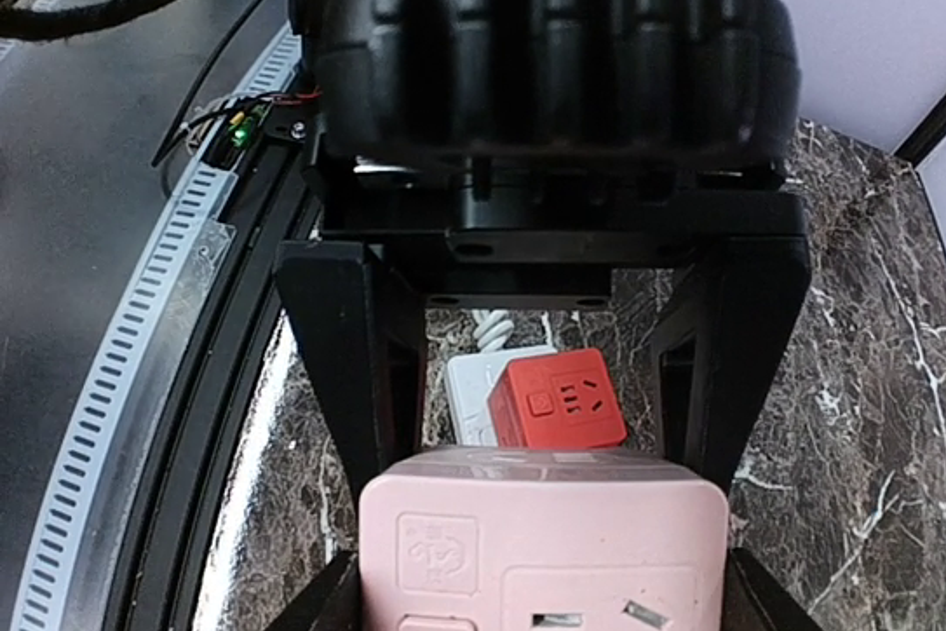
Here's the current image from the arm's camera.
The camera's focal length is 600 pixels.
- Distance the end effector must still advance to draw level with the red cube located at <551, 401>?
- Roughly 0.204 metres
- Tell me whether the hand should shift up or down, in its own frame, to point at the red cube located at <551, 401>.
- Down
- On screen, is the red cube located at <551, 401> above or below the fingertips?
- Above
